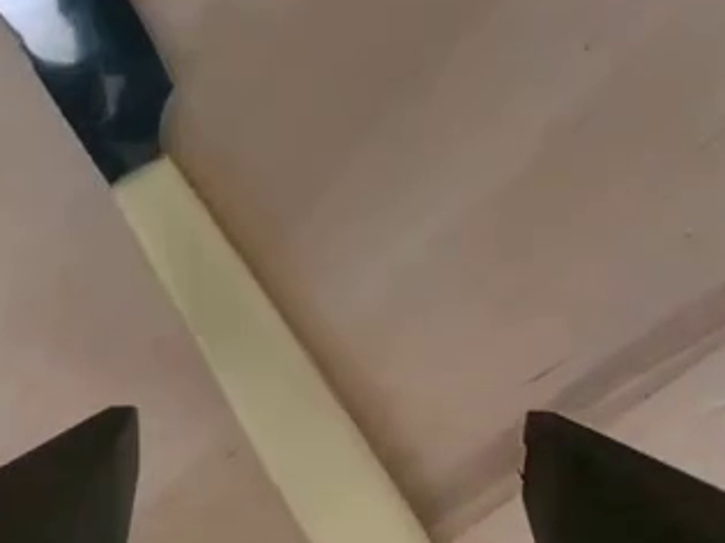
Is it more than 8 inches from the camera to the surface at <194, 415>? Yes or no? No.
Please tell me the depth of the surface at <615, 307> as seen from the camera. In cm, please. ~12.2 centimetres.
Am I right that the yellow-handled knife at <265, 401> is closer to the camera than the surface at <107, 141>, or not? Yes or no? No.
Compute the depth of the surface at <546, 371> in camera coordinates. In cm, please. ~12.9 centimetres.
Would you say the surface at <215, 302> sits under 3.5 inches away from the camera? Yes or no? No.
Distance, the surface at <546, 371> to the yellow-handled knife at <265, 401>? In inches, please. ~1.9 inches.
